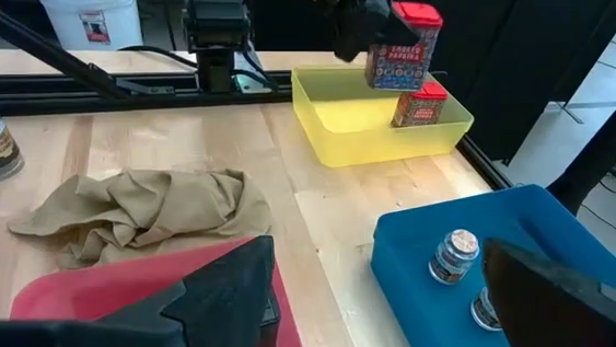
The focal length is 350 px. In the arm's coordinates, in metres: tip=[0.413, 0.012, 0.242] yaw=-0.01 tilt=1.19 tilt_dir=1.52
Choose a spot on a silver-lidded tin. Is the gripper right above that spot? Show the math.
Silver-lidded tin: pixel (455, 255)
Spot straight below the gripper: below the picture
Offset right in the picture ~ 0.131 m
Offset up in the picture ~ 0.158 m
Picture right, in the arm's axes = (cos(yaw), sin(yaw)) = (cos(-0.01), sin(-0.01)) = (1.000, -0.010)
Picture up, in the arm's axes = (-sin(yaw), cos(yaw)) = (0.010, 1.000)
Move = offset right * picture right + offset up * picture up = 0.131 * (1.000, -0.010) + 0.158 * (0.010, 1.000) = (0.133, 0.157) m
Target = tip + move = (0.413, 0.012) + (0.133, 0.157) = (0.546, 0.169) m
Distance to move = sqrt(0.133**2 + 0.157**2) = 0.206 m
Lined up (within 0.02 m)? 0.206 >= 0.02, so no
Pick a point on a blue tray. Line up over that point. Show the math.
Blue tray: pixel (519, 215)
Spot straight below the gripper: below the picture
Offset right in the picture ~ 0.258 m
Offset up in the picture ~ 0.265 m
Picture right, in the arm's axes = (cos(yaw), sin(yaw)) = (cos(-0.01), sin(-0.01)) = (1.000, -0.010)
Picture up, in the arm's axes = (-sin(yaw), cos(yaw)) = (0.010, 1.000)
Move = offset right * picture right + offset up * picture up = 0.258 * (1.000, -0.010) + 0.265 * (0.010, 1.000) = (0.261, 0.262) m
Target = tip + move = (0.413, 0.012) + (0.261, 0.262) = (0.674, 0.274) m
Distance to move = sqrt(0.261**2 + 0.262**2) = 0.370 m
Already lined up (within 0.02 m)? 0.370 >= 0.02, so no
